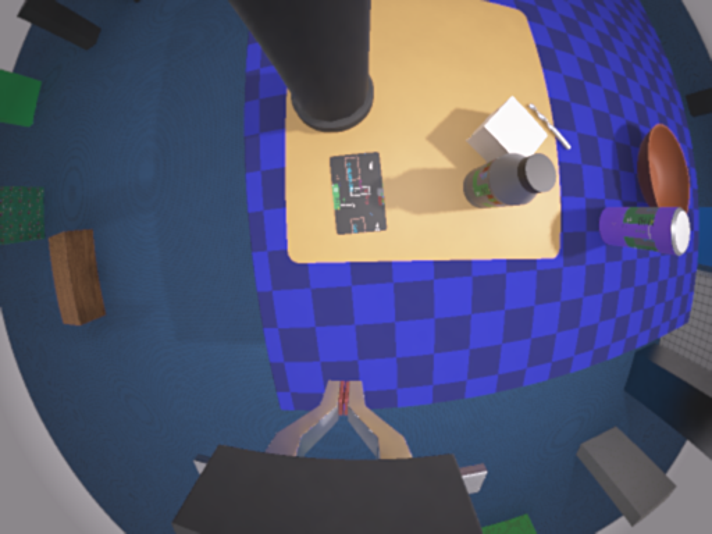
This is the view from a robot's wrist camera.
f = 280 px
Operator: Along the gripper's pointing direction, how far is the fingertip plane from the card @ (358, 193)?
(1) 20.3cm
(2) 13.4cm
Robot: 2
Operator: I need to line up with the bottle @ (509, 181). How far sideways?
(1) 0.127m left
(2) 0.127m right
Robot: 2
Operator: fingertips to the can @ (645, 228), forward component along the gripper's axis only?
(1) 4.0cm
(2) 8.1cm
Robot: 1
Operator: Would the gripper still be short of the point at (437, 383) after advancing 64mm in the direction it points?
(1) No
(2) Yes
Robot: 2
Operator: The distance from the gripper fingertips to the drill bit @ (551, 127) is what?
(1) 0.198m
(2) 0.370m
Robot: 2
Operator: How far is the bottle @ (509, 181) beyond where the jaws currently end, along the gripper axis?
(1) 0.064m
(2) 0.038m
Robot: 2
